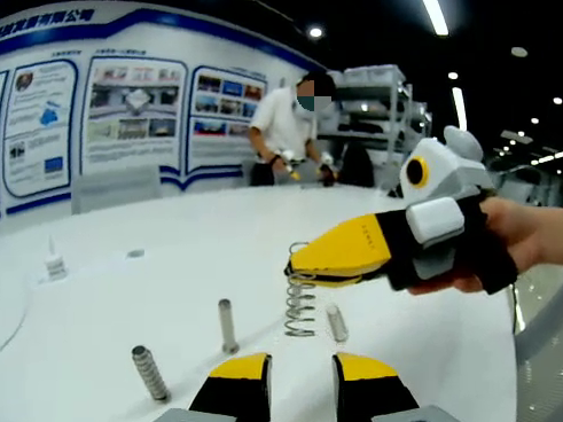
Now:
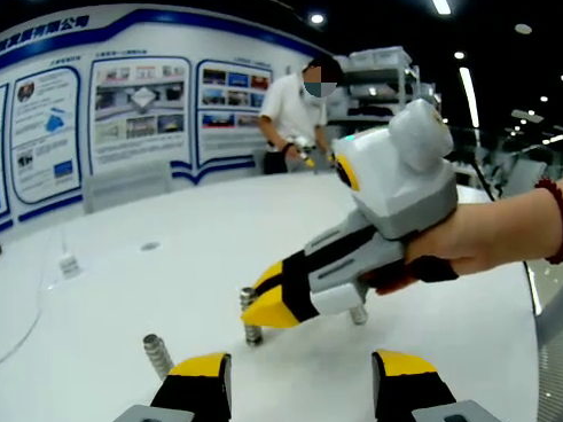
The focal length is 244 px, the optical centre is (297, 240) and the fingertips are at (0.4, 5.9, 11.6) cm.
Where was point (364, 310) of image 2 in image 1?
[345, 328]
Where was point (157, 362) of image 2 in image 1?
[145, 373]
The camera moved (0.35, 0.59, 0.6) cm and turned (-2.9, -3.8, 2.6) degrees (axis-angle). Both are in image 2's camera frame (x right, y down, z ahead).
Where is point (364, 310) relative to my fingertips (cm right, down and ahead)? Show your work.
Same point in image 1: (345, 328)
Lens distortion: small
Without the rotation = (345, 328) rotated by (2.9, 3.8, -2.6) degrees = (365, 313)
Parallax in y = 313 - 310 = 3 px, too small to triangulate
Depth by eye ≈ 23.7 cm
Right of the camera ≈ 6.9 cm
Down from the camera ≈ 7.3 cm
Offset = (right, down, depth) - fingertips = (6.9, 7.3, 23.7) - (0.4, 5.9, 11.6) = (6.5, 1.4, 12.1) cm
Would closing now pinch that exact spot? no
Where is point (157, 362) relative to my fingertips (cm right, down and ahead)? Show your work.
Same point in image 1: (145, 373)
Lens distortion: too large to triangulate
Depth by eye ≈ 13.4 cm
Right of the camera ≈ -9.7 cm
Down from the camera ≈ 8.6 cm
Offset = (right, down, depth) - fingertips = (-9.7, 8.6, 13.4) - (0.4, 5.9, 11.6) = (-10.1, 2.7, 1.8) cm
Would closing now pinch that exact spot? no
